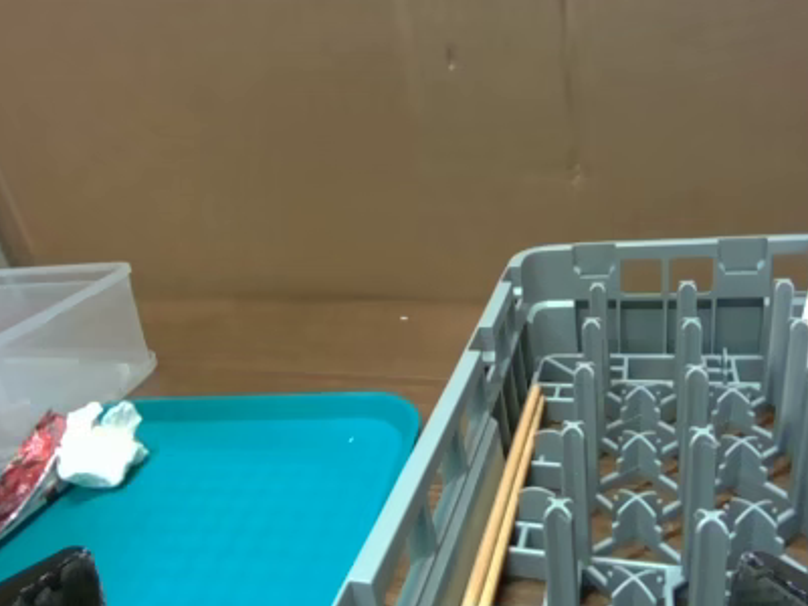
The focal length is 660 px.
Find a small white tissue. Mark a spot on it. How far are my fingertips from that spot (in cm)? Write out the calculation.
Where the fingertips would meet: at (410, 586), depth ≈ 9.5 cm
Small white tissue: at (102, 449), depth ≈ 45.8 cm
Ahead = object depth - fingertip depth = 45.8 - 9.5 = 36.3 cm
Right of the fingertips ≈ -21.7 cm
Down from the fingertips ≈ 3.8 cm
Straight-line distance = √(ahead² + right² + down²) = √(36.3² + (-21.7)² + 3.8²) = 42.5 cm
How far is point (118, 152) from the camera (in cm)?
74.1
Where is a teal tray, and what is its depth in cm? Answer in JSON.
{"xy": [227, 532], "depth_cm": 39.8}
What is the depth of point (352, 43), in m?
0.590
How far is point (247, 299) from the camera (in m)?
0.775
